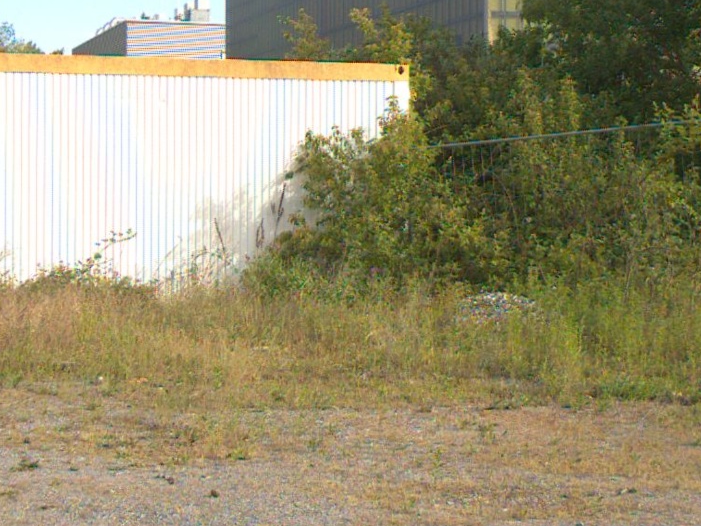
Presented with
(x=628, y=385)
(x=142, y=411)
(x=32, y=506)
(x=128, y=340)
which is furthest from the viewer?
(x=128, y=340)

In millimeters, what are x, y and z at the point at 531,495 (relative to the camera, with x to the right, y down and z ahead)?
(891, 1090, 8082)

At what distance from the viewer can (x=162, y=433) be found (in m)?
10.0

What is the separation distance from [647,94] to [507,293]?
231 inches

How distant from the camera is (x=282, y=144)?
1789 cm

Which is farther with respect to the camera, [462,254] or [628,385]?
[462,254]

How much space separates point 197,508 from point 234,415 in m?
2.64

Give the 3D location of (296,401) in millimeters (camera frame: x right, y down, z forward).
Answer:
(-379, 914, 11249)

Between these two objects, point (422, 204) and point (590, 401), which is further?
point (422, 204)

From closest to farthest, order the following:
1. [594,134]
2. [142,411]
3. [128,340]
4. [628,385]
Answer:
[142,411], [628,385], [128,340], [594,134]

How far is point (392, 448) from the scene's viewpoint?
9.29 m

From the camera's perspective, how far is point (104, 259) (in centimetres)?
1730

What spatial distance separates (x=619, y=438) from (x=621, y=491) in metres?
1.60

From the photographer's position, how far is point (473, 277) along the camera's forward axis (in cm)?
1771

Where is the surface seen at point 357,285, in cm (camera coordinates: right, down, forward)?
(7, 21, 1667)

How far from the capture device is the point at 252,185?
1782cm

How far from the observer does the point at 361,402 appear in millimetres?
11132

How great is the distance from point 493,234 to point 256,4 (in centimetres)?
3492

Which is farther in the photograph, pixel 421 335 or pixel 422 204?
pixel 422 204

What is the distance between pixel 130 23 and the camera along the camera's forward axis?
74272mm

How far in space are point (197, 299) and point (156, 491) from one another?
26.5ft

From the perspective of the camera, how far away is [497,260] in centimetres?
1700

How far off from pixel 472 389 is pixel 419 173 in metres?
6.14
